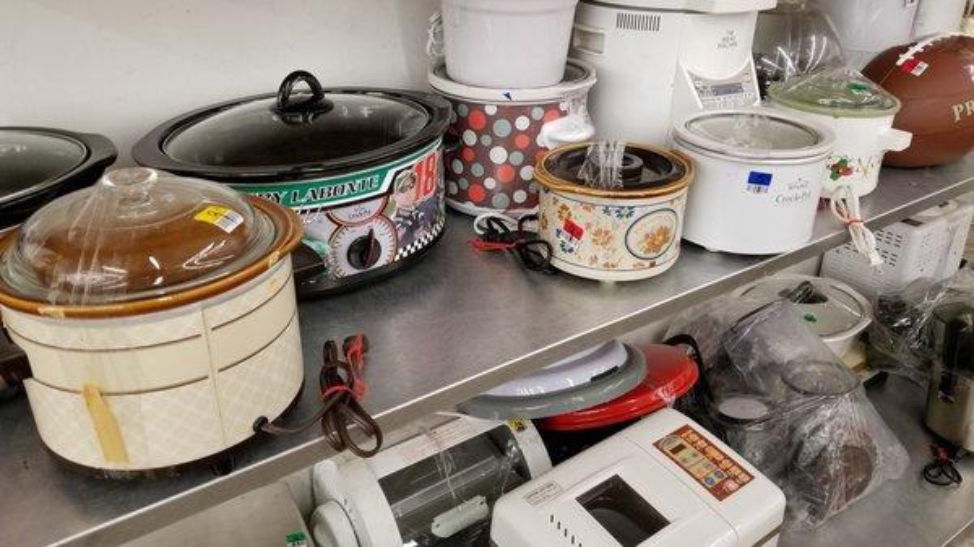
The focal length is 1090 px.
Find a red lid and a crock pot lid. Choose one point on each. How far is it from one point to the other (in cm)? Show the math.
Red lid: pixel (638, 400), depth ≈ 163.9 cm
Crock pot lid: pixel (296, 127), depth ≈ 129.6 cm
Gap in the image plane ≈ 58.1 cm
Depth gap = 163.9 − 129.6 = 34.3 cm
Total distance = √(gap in the image plane² + depth gap²) = √(58.1² + 34.3²) = 67.5 cm
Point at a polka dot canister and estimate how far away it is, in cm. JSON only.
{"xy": [508, 137], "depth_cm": 142.9}
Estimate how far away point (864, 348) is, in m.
2.132
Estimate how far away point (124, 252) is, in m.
0.987
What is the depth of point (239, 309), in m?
1.022
